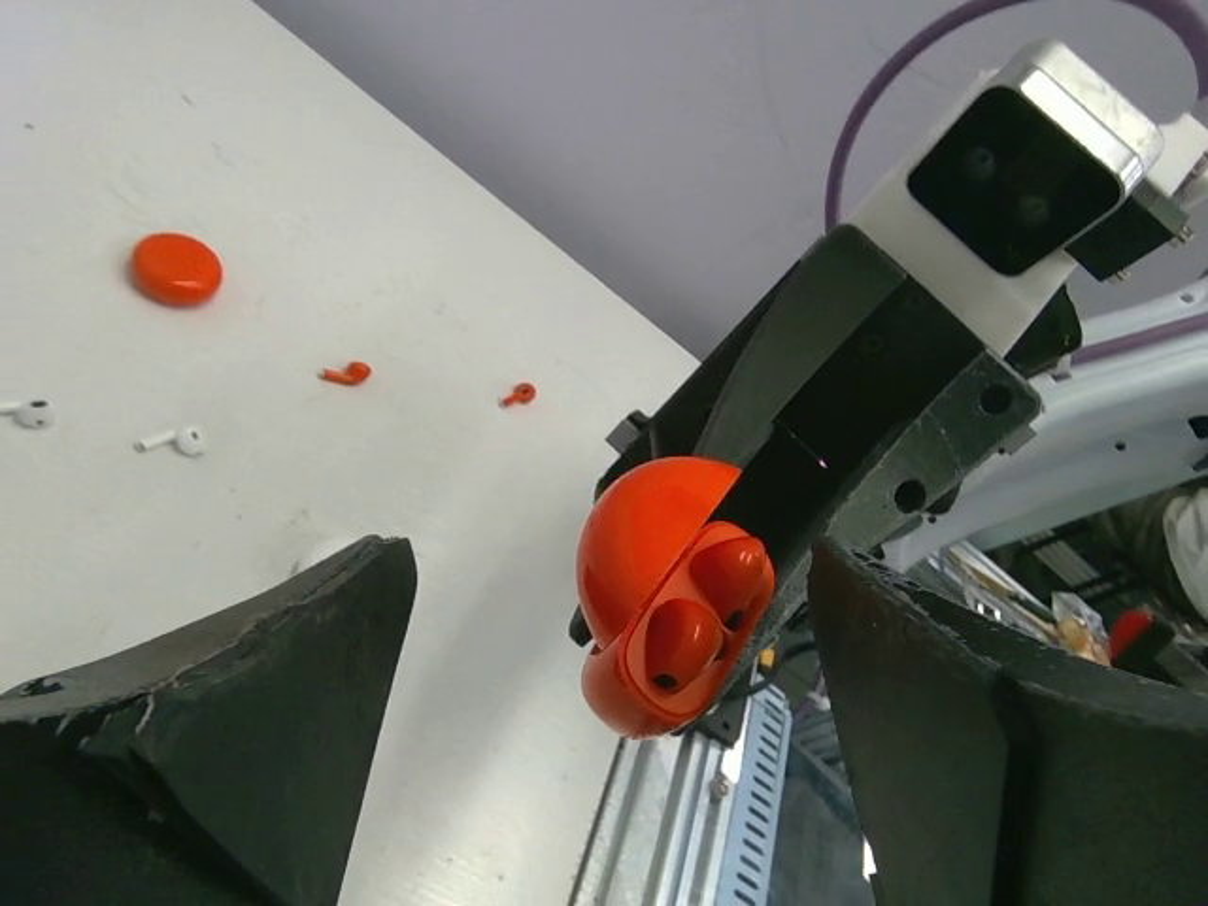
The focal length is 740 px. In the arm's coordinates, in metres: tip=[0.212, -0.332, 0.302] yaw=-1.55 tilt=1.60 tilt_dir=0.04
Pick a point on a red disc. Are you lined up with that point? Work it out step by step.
Red disc: at (176, 270)
Spot straight below the gripper: (605, 549)
Error right in the image ≈ -0.149 m
Error up in the image ≈ 0.286 m
Image right, in the arm's axes = (cos(yaw), sin(yaw)) = (cos(-1.55), sin(-1.55)) = (0.021, -1.000)
Image up, in the arm's axes = (-sin(yaw), cos(yaw)) = (1.000, 0.021)
Move = error right * image right + error up * image up = -0.149 * (0.021, -1.000) + 0.286 * (1.000, 0.021) = (0.283, 0.155) m
New position = tip + move = (0.212, -0.332) + (0.283, 0.155) = (0.495, -0.177) m
Distance to move = sqrt(0.283^2 + 0.155^2) = 0.323 m
Lined up (within 0.02 m)? 0.323 >= 0.02, so no
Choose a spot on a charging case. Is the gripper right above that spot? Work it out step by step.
Charging case: at (661, 604)
Spot straight below the gripper: (605, 549)
Error right in the image ≈ 0.006 m
Error up in the image ≈ -0.016 m
Image right, in the arm's axes = (cos(yaw), sin(yaw)) = (cos(-1.55), sin(-1.55)) = (0.021, -1.000)
Image up, in the arm's axes = (-sin(yaw), cos(yaw)) = (1.000, 0.021)
Move = error right * image right + error up * image up = 0.006 * (0.021, -1.000) + (-0.016) * (1.000, 0.021) = (-0.016, -0.006) m
New position = tip + move = (0.212, -0.332) + (-0.016, -0.006) = (0.196, -0.338) m
Distance to move = sqrt((-0.016)^2 + (-0.006)^2) = 0.017 m
Lined up (within 0.02 m)? 0.017 < 0.02, so yes
